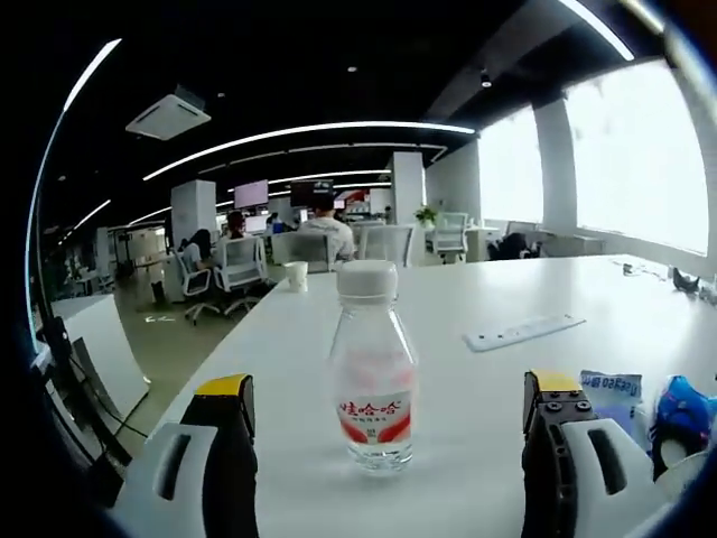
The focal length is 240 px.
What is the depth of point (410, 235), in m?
1.666
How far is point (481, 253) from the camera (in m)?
2.920
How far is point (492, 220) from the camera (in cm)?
371.7
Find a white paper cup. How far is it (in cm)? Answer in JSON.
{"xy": [297, 269], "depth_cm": 65.7}
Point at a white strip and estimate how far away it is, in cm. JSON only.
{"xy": [344, 123], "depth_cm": 334.7}
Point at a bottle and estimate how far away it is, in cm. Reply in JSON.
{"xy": [372, 359], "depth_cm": 12.1}
